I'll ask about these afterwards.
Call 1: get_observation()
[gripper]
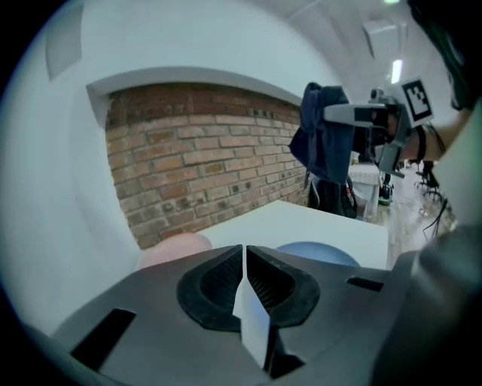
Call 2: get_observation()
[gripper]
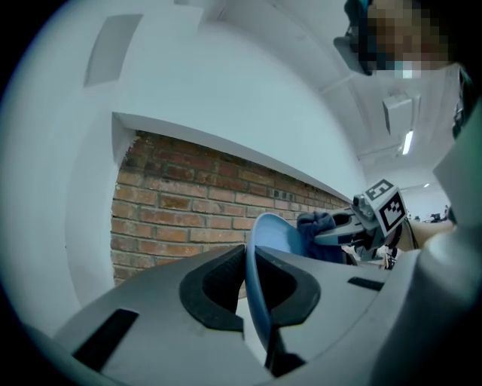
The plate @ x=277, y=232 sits 7 inches from the camera.
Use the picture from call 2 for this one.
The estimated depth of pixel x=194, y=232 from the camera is 16 inches.
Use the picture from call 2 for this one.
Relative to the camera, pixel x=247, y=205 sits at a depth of 21 inches.
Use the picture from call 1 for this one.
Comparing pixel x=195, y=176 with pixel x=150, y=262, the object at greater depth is pixel x=195, y=176.
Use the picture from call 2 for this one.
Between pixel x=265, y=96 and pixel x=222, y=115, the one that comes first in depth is pixel x=222, y=115.
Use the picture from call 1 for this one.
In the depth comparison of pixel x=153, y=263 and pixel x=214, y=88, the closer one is pixel x=153, y=263.
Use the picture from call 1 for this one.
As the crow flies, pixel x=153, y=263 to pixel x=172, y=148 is 17 inches.
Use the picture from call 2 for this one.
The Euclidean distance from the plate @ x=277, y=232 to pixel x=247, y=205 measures 14 inches.
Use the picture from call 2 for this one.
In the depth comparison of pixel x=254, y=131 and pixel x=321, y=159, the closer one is pixel x=254, y=131.
